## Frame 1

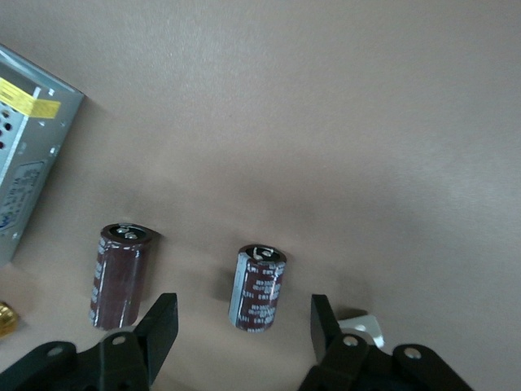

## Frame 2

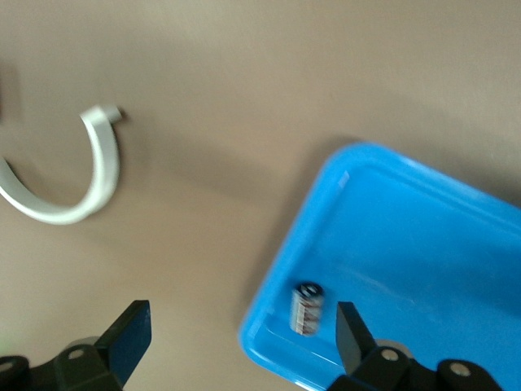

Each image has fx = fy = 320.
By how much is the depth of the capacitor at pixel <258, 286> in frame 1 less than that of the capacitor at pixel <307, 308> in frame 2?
11.9 centimeters
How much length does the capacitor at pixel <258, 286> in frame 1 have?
5.4 centimeters
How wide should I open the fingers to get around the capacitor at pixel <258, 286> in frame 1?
2.8 centimeters
